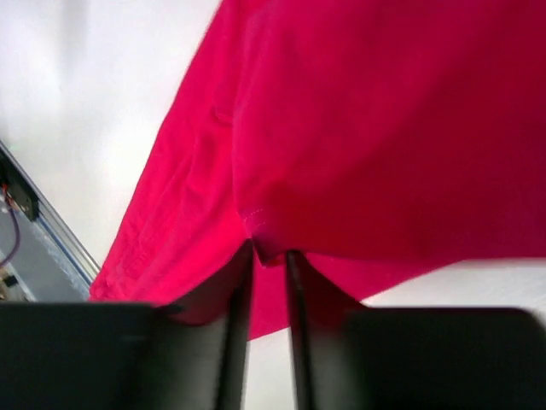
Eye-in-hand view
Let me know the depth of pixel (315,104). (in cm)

Estimated at 14.0 centimetres.

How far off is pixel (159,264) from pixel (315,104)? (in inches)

Roughly 8.7 inches in a straight line.

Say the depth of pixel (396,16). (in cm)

It's about 11.1 centimetres away.

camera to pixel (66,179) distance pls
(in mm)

The camera is 395 millimetres from pixel (66,179).

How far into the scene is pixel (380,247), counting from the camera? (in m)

The camera is 0.154 metres from pixel (380,247).

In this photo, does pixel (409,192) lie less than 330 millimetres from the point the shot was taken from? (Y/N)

Y

